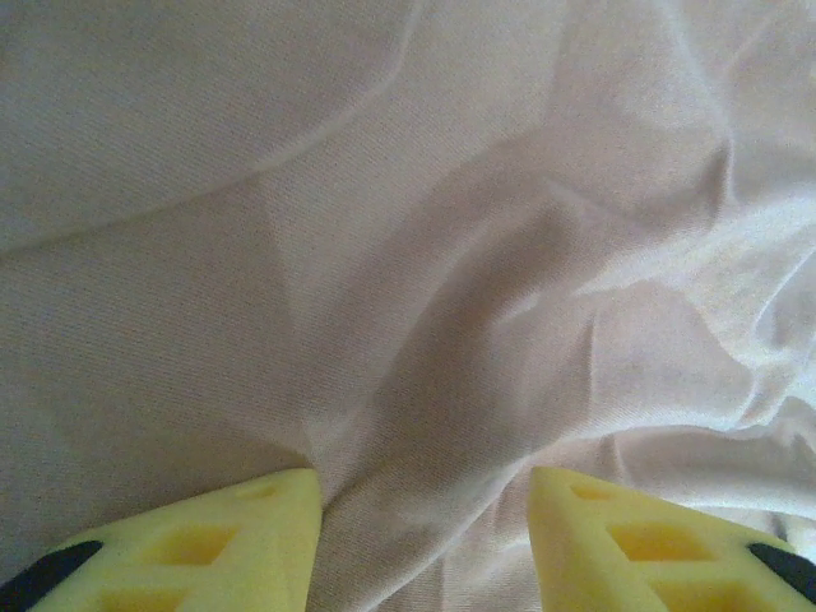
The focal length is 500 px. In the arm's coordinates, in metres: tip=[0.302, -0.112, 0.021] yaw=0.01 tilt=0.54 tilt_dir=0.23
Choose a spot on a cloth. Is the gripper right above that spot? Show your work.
Cloth: at (384, 255)
Spot straight below the gripper: (397, 467)
Error right in the image: about -0.002 m
Error up in the image: about 0.044 m
Image right, in the arm's axes = (cos(yaw), sin(yaw)) = (cos(0.01), sin(0.01)) = (1.000, 0.010)
Image up, in the arm's axes = (-sin(yaw), cos(yaw)) = (-0.010, 1.000)
Move = error right * image right + error up * image up = -0.002 * (1.000, 0.010) + 0.044 * (-0.010, 1.000) = (-0.002, 0.044) m
Target = tip + move = (0.302, -0.112) + (-0.002, 0.044) = (0.300, -0.068) m
Distance to move = sqrt((-0.002)^2 + 0.044^2) = 0.044 m
Lined up (within 0.02 m)? 0.044 >= 0.02, so no
